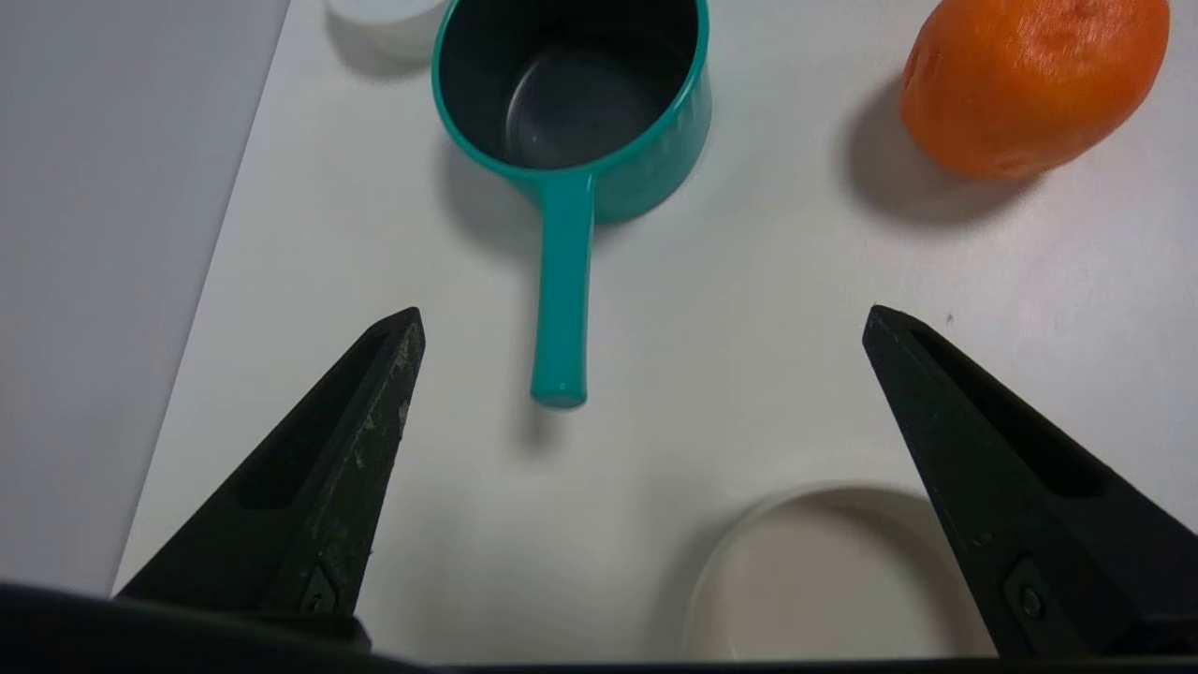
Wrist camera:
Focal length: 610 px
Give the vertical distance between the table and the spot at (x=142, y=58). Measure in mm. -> Its height is 64 mm.
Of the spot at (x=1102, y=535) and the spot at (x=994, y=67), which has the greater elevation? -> The spot at (x=1102, y=535) is higher.
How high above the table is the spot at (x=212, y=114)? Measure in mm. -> Its height is 23 mm.
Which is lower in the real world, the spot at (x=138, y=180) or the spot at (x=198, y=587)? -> It's the spot at (x=138, y=180).
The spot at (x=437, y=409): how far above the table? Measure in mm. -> It's 0 mm up.
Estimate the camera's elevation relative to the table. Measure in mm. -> It's 265 mm up.
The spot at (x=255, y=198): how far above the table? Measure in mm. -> It's 0 mm up.
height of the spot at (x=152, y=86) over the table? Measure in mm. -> It's 56 mm up.
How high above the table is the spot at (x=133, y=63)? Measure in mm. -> Its height is 67 mm.
